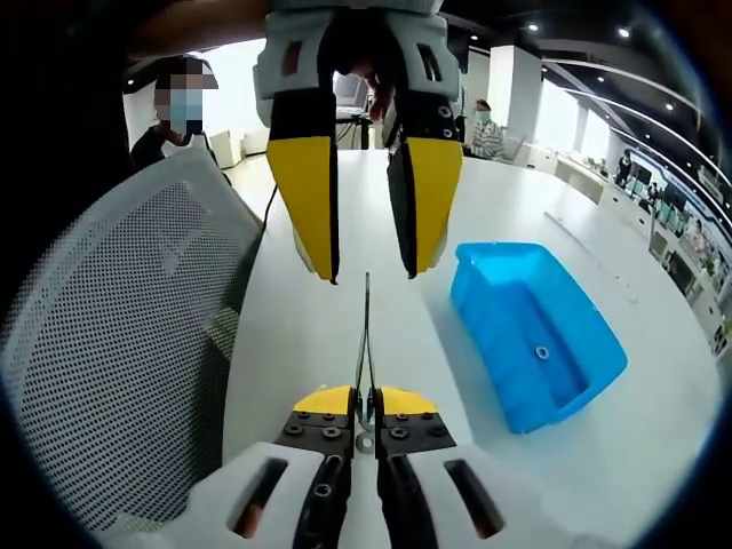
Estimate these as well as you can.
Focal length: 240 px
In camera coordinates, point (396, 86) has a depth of 6.9 centimetres.
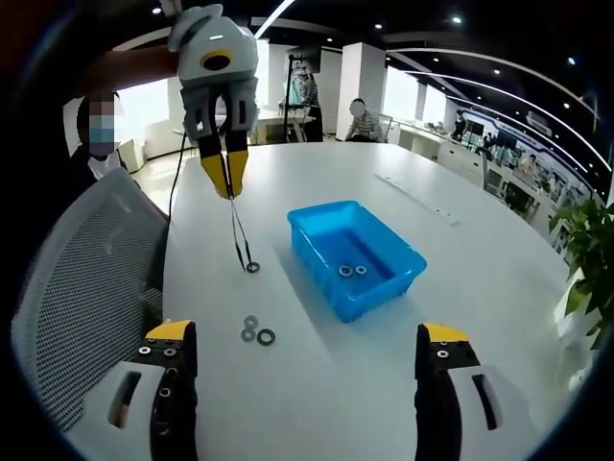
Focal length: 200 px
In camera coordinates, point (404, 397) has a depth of 13.5 centimetres.
